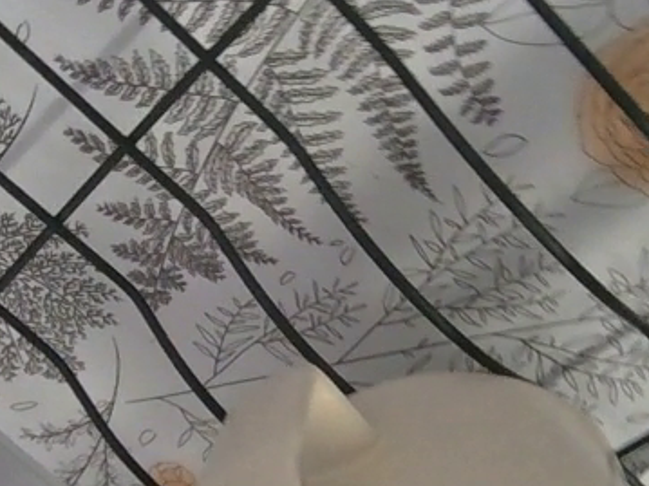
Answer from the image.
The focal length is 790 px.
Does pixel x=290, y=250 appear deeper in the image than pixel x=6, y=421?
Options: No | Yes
No
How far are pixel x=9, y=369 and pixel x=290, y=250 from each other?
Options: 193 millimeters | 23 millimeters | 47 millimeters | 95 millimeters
95 millimeters
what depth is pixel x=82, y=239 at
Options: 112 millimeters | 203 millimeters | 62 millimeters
203 millimeters
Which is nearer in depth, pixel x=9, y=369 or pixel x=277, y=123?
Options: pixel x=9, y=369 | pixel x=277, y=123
pixel x=277, y=123
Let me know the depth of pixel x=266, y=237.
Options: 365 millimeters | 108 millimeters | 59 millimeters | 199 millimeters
199 millimeters
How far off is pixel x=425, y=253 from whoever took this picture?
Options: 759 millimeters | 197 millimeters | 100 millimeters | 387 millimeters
197 millimeters
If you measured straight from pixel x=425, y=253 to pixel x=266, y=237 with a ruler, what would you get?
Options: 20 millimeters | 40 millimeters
40 millimeters
